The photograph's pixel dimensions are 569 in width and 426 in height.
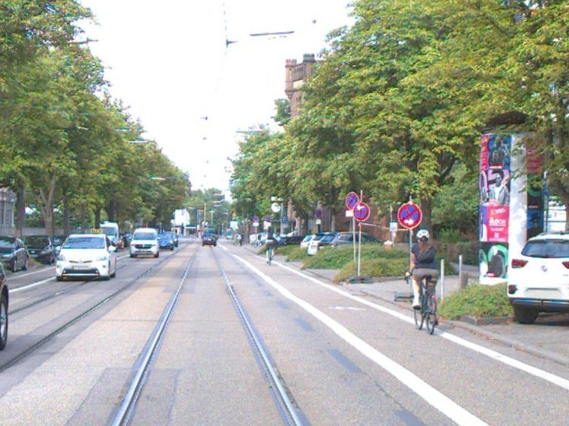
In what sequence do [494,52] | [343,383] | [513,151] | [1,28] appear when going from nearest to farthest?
1. [343,383]
2. [494,52]
3. [513,151]
4. [1,28]

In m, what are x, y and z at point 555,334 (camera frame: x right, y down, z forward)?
(4.40, 1.88, 19.93)

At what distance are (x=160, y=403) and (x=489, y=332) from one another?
1061 centimetres

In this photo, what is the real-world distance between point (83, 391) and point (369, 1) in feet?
116

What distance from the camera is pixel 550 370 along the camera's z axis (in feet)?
48.5

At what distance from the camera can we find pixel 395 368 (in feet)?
46.8

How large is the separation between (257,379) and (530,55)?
608 inches

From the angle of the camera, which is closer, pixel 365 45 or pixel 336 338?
pixel 336 338

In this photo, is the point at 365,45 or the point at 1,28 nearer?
the point at 1,28

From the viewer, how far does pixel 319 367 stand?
14.1 m

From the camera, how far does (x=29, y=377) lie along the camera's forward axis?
12.6 metres

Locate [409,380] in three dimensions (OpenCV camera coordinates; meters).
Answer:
(1.34, 1.72, 13.06)

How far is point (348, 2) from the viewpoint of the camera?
4729 cm

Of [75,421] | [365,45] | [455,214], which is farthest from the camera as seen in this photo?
[455,214]

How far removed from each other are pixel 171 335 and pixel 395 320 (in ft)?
20.0

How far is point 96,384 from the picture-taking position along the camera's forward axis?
40.1 ft

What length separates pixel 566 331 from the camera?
20505 mm

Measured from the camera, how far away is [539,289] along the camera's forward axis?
2173 cm

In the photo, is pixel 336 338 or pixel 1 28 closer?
pixel 336 338

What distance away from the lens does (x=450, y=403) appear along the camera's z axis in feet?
37.4

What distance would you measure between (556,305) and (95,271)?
20892mm

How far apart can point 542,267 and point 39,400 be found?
1288 centimetres

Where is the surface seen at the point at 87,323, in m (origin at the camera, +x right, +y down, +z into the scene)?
(-3.36, 1.80, 20.47)
